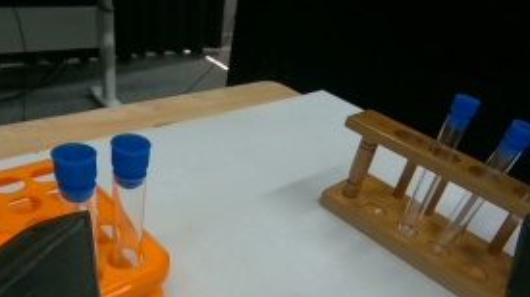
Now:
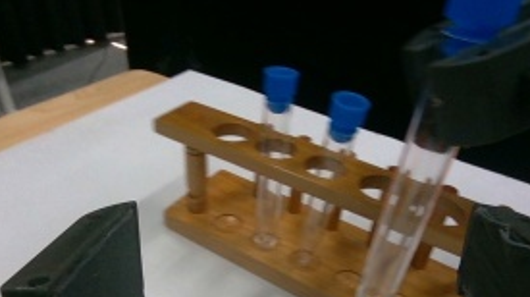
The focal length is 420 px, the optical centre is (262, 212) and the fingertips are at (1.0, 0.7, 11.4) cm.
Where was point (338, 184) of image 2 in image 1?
[497, 188]
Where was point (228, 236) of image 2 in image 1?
[374, 219]
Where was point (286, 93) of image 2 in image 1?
[467, 114]
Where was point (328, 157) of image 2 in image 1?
[485, 168]
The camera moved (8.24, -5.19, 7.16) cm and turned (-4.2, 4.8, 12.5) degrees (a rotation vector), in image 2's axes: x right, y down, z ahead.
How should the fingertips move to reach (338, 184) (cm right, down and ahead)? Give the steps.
Match in image 1: (497, 188)
Lens distortion: small
With the camera's turn undone = (497, 188) rotated by (4.2, -4.8, -12.5) degrees = (442, 114)
Parallax in x = 442 - 338 = 104 px
Pixels from centre = 442 - 262 = 180 px
Depth = (focal length × move right - pixels from centre × move ahead) / parallax = (420 × 8.24 - 180 × 7.16) / 104 = (3460.8 - 1288.8) / 104 = 2172 / 104 = 20.9 cm
Right of the camera = (x - centre x) × depth / focal length = (338 - 262) × 20.9 / 420 = 3.8 cm
Down from the camera = (y - centre y) × depth / focal length = (184 - 212) × 20.9 / 420 = -1.4 cm
From the fingertips = (right, down, depth) - fingertips = (3.8, -1.4, 20.9) - (1.0, 0.7, 11.4) = (2.8, -2.1, 9.5) cm
Would closing now pinch that exact spot? no
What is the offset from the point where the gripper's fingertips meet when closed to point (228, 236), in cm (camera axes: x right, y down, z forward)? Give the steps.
Match in image 1: (374, 219)
Lens distortion: small
With the camera's turn undone = (374, 219) rotated by (4.2, -4.8, -12.5) degrees = (333, 168)
Parallax in x = 333 - 228 = 105 px
Pixels from centre = 333 - 262 = 71 px
Depth = (focal length × move right - pixels from centre × move ahead) / parallax = (420 × 8.24 - 71 × 7.16) / 105 = (3460.8 - 508.36) / 105 = 2952.44 / 105 = 28.1 cm
Right of the camera = (x - centre x) × depth / focal length = (228 - 262) × 28.1 / 420 = -2.3 cm
Down from the camera = (y - centre y) × depth / focal length = (236 - 212) × 28.1 / 420 = 1.6 cm
From the fingertips = (right, down, depth) - fingertips = (-2.3, 1.6, 28.1) - (1.0, 0.7, 11.4) = (-3.3, 0.9, 16.7) cm
Would closing now pinch that exact spot? no
